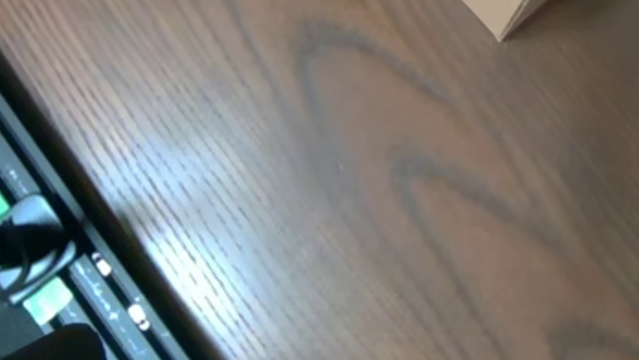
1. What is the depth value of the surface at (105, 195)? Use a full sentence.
Relative to the camera, the surface at (105, 195) sits at a depth of 38.1cm.
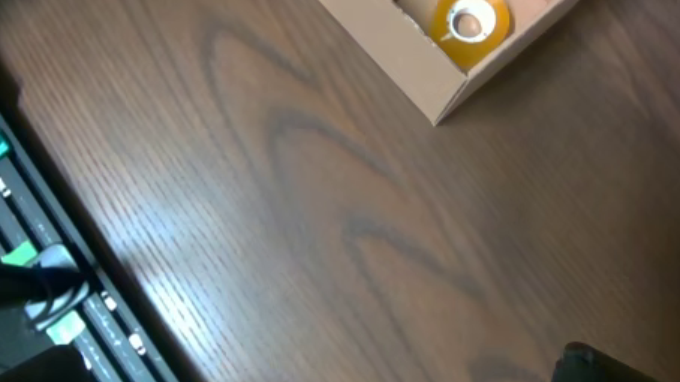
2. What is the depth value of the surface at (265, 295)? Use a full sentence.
Relative to the camera, the surface at (265, 295) sits at a depth of 35.7cm.
